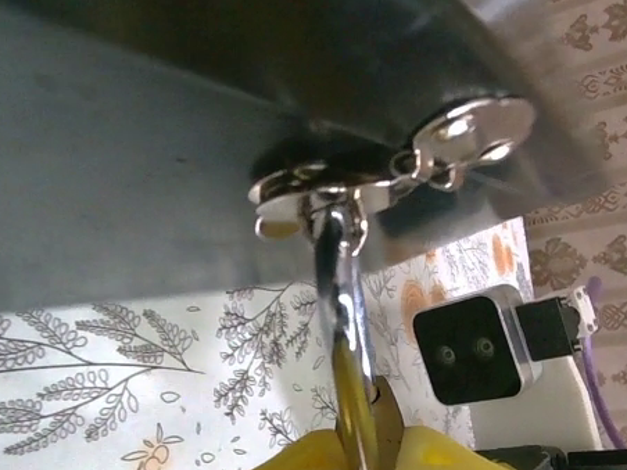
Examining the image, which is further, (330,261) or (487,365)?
(487,365)

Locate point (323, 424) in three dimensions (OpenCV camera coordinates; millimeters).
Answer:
(4, 77, 215)

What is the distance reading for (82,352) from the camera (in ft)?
0.452

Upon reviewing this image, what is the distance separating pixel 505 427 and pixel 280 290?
0.106 m

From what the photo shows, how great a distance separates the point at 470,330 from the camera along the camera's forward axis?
0.203m

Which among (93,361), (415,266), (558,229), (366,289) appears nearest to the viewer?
(93,361)

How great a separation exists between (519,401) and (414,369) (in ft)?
0.310

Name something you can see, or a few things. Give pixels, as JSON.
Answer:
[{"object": "hasp", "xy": [470, 133]}]

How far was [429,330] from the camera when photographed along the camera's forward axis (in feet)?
0.706

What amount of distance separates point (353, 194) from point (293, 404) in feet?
0.461

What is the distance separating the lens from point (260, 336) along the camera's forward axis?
19.4 cm

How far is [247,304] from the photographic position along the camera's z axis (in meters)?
0.191

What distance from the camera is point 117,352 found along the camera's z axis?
0.146m

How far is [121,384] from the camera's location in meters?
0.145

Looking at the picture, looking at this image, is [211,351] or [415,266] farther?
[415,266]

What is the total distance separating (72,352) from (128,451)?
0.030m

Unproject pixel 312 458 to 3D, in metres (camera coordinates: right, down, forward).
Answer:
(0.000, 0.034, 0.080)

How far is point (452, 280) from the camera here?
37.4cm
